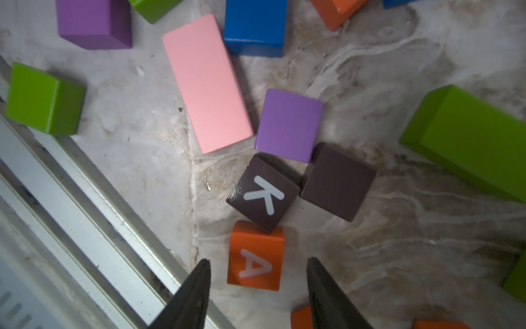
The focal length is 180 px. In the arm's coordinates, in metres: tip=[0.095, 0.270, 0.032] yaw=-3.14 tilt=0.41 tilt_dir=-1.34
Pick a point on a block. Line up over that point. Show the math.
Block: pixel (198, 56)
Where the gripper would land: (261, 261)
Offset right in the picture: about -0.032 m
Offset up in the picture: about 0.100 m
Picture right, in the arm's axes = (cos(yaw), sin(yaw)) = (cos(-3.14), sin(-3.14)) = (-1.000, -0.002)
Picture up, in the arm's axes = (-sin(yaw), cos(yaw)) = (0.002, -1.000)
Move = offset right * picture right + offset up * picture up = -0.032 * (-1.000, -0.002) + 0.100 * (0.002, -1.000) = (0.032, -0.100) m
Target = tip + move = (0.095, 0.270) + (0.032, -0.100) = (0.127, 0.170) m
Length of the move = sqrt(0.032^2 + (-0.100)^2) = 0.105 m
Lined up already (within 0.02 m)? 0.105 >= 0.02, so no
